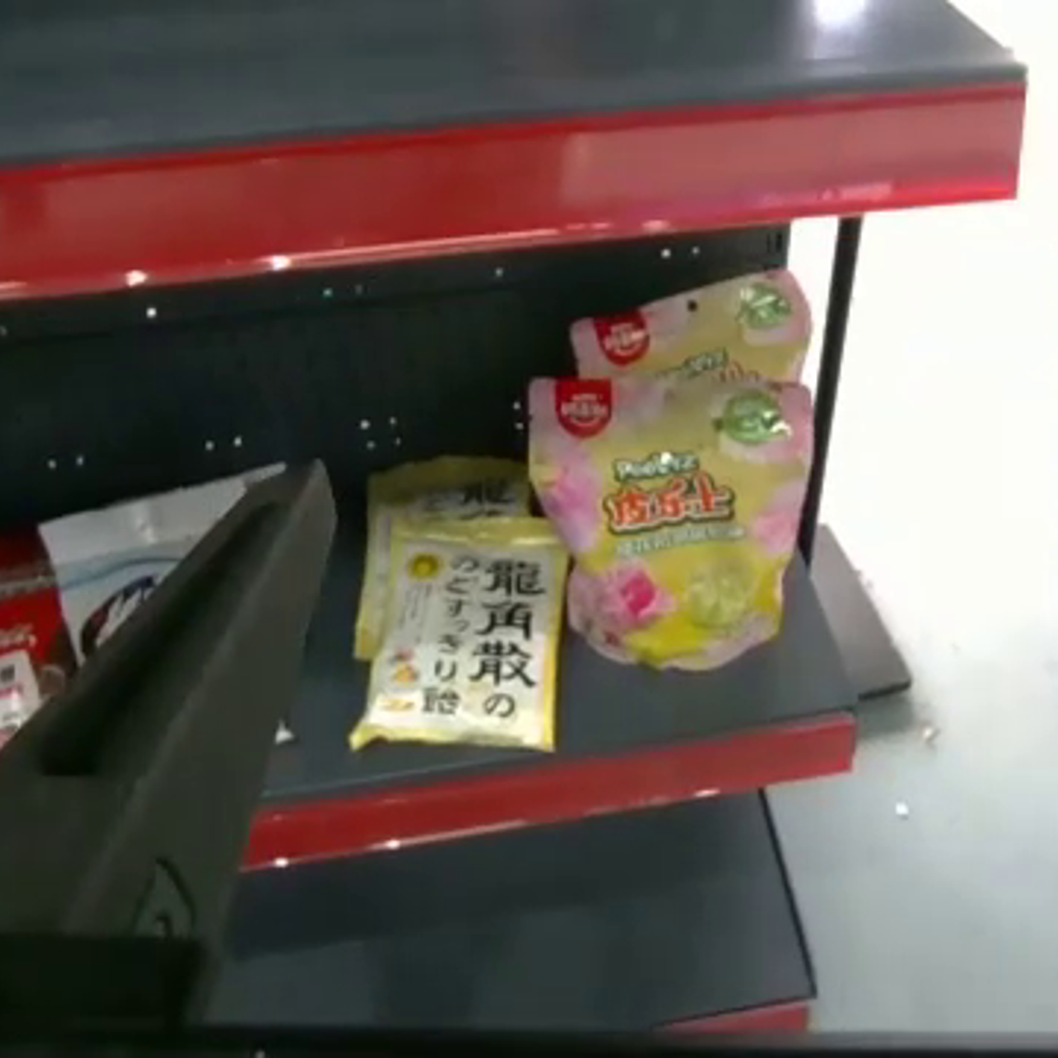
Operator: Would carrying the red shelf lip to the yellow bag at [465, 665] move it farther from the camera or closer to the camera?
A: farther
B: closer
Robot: A
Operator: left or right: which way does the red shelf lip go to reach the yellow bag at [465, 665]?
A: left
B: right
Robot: B
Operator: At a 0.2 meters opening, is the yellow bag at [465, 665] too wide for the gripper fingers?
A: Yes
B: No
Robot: B
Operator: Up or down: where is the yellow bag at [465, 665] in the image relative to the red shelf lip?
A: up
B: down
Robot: B
